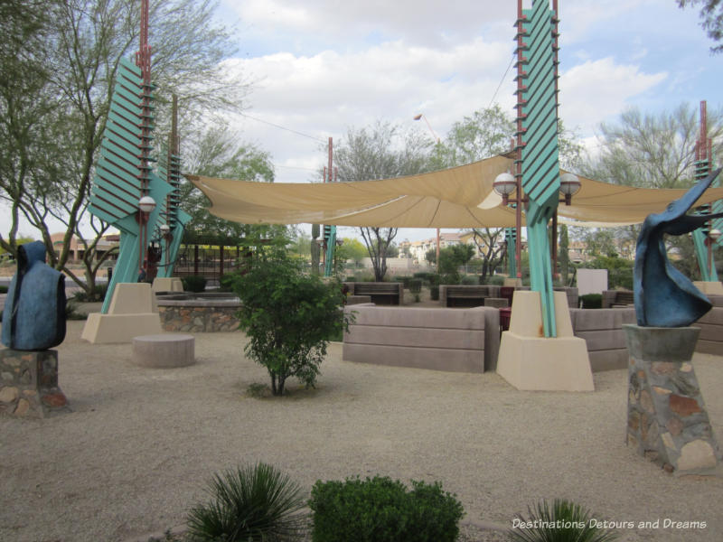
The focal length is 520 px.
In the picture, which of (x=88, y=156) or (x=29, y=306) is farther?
(x=88, y=156)

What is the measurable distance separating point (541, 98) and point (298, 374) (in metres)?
3.89

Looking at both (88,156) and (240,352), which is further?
(88,156)

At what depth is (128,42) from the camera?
12477 millimetres

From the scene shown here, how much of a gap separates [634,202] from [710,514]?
27.7 ft

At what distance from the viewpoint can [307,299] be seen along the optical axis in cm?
494

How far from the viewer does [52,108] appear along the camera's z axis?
1084 centimetres

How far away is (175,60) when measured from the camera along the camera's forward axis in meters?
13.2

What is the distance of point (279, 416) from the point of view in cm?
434

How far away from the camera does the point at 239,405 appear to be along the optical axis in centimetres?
470

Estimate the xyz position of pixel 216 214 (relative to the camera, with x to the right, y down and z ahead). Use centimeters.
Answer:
(-303, -118, 1089)

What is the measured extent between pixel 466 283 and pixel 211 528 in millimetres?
19161

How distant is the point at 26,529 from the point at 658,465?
3457 mm

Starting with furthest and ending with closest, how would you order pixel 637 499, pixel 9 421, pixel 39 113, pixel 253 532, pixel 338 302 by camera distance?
pixel 39 113 > pixel 338 302 > pixel 9 421 > pixel 637 499 > pixel 253 532

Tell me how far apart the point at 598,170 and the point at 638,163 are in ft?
5.42

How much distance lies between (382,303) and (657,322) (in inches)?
497

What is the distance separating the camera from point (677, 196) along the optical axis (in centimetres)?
938

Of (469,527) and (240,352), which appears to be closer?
(469,527)

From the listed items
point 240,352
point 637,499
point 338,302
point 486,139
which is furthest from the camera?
point 486,139

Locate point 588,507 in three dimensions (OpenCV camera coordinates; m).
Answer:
(1.17, 1.22, 2.69)

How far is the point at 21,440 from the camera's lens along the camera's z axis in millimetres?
3584

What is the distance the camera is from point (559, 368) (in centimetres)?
534

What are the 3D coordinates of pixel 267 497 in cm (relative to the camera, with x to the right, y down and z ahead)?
(-42, 100, 231)
